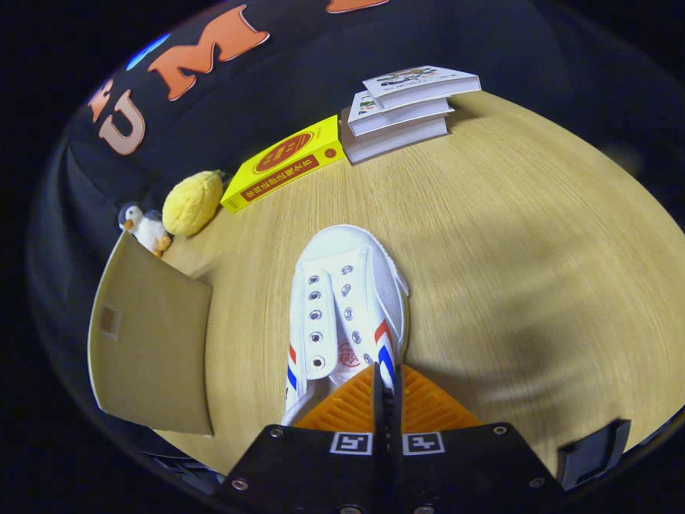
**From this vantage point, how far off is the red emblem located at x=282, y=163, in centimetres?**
roughly 39.2 cm

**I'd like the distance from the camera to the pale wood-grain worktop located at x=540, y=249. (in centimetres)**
roughly 14.7 cm

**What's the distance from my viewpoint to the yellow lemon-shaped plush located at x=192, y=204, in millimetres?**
roughly 460 mm

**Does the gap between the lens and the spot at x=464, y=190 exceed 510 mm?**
nope

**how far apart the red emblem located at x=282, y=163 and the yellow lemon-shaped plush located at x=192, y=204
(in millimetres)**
roughly 237 mm

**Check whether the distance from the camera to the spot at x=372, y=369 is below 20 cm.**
yep

